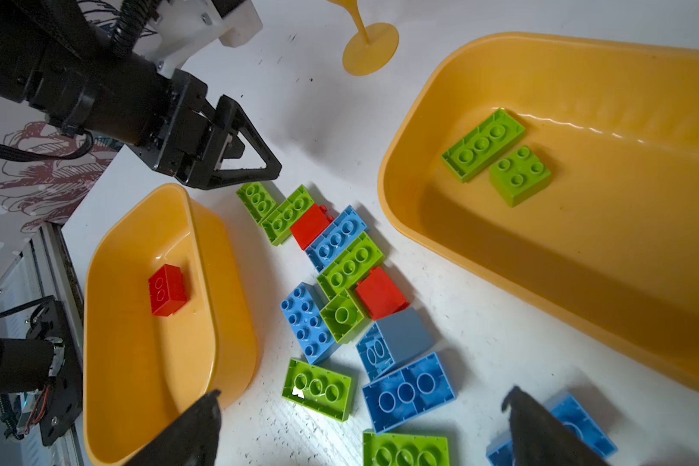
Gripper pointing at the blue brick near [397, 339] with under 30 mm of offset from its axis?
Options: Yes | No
No
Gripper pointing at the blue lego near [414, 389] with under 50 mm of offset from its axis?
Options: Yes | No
No
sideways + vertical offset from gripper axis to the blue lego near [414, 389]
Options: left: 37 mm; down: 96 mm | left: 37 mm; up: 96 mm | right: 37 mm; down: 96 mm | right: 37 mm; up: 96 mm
right: 37 mm; down: 96 mm
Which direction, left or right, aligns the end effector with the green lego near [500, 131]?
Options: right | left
right
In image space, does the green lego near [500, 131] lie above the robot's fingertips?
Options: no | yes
yes
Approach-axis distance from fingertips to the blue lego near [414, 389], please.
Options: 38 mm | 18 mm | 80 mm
80 mm
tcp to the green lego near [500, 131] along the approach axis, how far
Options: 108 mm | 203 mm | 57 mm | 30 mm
203 mm
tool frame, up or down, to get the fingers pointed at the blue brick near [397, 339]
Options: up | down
down
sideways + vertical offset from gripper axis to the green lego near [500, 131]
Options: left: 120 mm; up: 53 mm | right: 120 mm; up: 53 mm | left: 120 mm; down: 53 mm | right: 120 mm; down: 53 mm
right: 120 mm; up: 53 mm
